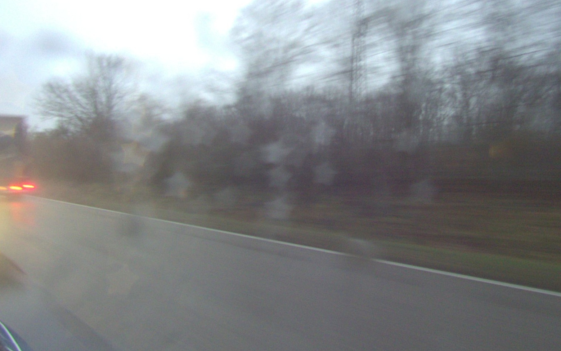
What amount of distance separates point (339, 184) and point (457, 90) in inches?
171

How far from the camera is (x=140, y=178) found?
69.5ft

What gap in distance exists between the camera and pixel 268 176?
13849 millimetres

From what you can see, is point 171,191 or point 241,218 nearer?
point 241,218

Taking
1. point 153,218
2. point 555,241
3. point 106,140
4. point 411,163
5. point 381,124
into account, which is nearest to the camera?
point 555,241

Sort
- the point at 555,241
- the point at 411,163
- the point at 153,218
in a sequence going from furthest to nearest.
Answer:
the point at 153,218
the point at 411,163
the point at 555,241

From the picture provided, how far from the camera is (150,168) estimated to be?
20.1 metres

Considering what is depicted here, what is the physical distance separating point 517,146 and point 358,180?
4.43 meters

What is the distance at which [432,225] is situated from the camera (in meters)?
8.11

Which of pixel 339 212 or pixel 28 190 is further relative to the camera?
pixel 28 190

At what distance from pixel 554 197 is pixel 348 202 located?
190 inches

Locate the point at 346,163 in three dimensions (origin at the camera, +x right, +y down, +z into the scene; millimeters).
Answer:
(2031, -372, 10955)

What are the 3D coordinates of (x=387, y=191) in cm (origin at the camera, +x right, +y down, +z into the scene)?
(298, 44, 988)

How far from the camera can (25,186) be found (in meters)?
16.6

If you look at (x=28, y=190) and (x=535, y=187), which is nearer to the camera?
(x=535, y=187)

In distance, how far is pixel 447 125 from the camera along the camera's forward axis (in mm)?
9988

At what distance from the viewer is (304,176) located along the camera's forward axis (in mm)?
12426

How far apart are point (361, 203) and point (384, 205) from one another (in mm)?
777

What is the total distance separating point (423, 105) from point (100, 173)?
21.9 metres

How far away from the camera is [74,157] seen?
29.6 metres

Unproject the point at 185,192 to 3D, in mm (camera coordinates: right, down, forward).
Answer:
(-4356, 762, 16844)

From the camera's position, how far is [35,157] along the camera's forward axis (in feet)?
55.3

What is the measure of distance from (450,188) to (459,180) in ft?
1.83
